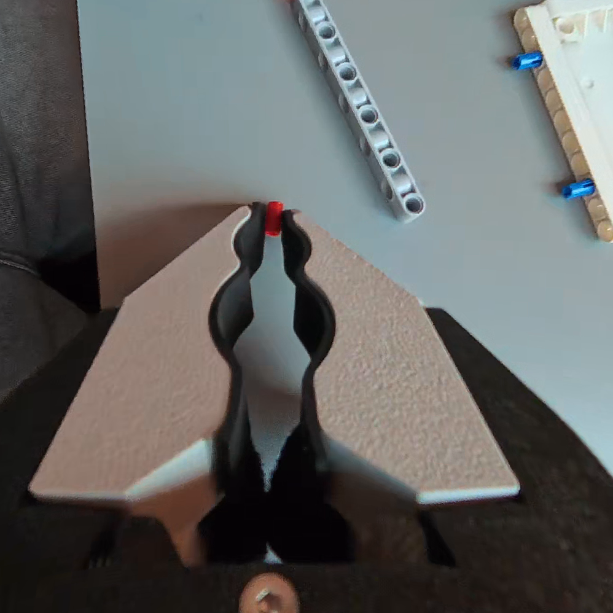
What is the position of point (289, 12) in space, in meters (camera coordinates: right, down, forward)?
(-0.007, -0.102, 0.162)

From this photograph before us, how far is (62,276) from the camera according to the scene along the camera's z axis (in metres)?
0.366

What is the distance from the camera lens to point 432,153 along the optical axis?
0.538 ft

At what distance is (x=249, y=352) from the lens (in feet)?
0.480

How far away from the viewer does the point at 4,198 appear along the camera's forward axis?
30.0 centimetres

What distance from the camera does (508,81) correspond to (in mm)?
172

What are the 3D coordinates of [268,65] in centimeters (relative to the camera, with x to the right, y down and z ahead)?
(-1.4, -8.2, 15.9)

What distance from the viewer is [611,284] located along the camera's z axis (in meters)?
0.168

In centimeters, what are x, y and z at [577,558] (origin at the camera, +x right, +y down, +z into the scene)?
(3.1, 2.8, 6.2)

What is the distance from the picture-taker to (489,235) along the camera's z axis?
0.163m

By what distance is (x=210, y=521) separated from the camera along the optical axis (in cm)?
13.7

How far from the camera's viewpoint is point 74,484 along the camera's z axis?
66mm

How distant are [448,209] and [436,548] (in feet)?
0.394
